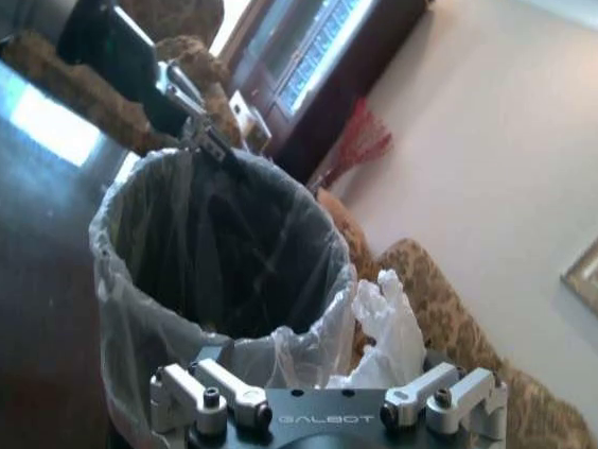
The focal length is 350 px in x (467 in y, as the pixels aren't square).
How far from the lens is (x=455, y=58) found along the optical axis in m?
2.60

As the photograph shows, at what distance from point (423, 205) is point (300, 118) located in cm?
110.8

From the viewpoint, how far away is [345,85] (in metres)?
2.89

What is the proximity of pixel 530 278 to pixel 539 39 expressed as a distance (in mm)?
1199

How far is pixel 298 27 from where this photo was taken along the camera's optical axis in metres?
3.38

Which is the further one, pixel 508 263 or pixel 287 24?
pixel 287 24

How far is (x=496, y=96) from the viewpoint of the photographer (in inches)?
90.78

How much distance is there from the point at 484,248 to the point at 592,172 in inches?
23.62

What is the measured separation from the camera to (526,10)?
234.8 cm

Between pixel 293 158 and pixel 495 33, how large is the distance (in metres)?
1.64

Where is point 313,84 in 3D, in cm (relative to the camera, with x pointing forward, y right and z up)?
(294.7, 12.1, 88.7)

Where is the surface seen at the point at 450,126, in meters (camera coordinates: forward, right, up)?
(2.464, 1.074, 0.519)

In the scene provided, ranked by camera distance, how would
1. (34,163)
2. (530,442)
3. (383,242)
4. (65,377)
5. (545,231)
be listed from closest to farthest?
(65,377) < (34,163) < (530,442) < (545,231) < (383,242)

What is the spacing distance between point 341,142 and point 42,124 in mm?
2164

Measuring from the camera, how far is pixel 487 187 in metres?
2.17

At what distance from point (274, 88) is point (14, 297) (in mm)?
2941

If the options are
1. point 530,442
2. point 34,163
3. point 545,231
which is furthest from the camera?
point 545,231

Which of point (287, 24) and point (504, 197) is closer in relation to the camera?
point (504, 197)

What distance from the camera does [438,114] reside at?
8.372 ft

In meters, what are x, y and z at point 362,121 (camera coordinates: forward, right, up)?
(2.726, 0.495, 0.604)

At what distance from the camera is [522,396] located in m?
1.52

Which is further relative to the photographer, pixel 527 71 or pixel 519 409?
pixel 527 71

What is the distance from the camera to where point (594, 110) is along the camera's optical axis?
1.92 meters
